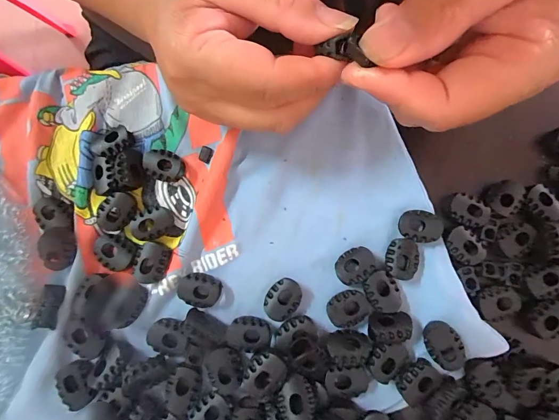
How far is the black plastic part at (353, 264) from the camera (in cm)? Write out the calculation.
Endpoints: (340, 280), (370, 250)
Real size ≈ 2.3 cm
Size in the image = sqrt((370 - 340)^2 + (280 - 250)^2) = 42 px
Focal length ≈ 330 px
Depth = focal length * real size / size in the image = 330 * 2.3 / 42 = 18.1 cm
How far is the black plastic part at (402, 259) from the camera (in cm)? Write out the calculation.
Endpoints: (402, 237), (402, 280)
Real size ≈ 2.3 cm
Size in the image = 280 - 237 = 43 px
Depth = focal length * real size / size in the image = 330 * 2.3 / 43 = 17.7 cm
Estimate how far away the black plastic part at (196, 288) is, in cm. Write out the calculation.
Endpoints: (176, 290), (222, 290)
Real size ≈ 2.4 cm
Size in the image = 222 - 176 = 46 px
Depth = focal length * real size / size in the image = 330 * 2.4 / 46 = 17.2 cm
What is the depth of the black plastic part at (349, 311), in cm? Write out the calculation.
Endpoints: (329, 319), (366, 298)
Real size ≈ 2.2 cm
Size in the image = sqrt((366 - 329)^2 + (319 - 298)^2) = 43 px
Depth = focal length * real size / size in the image = 330 * 2.2 / 43 = 16.9 cm
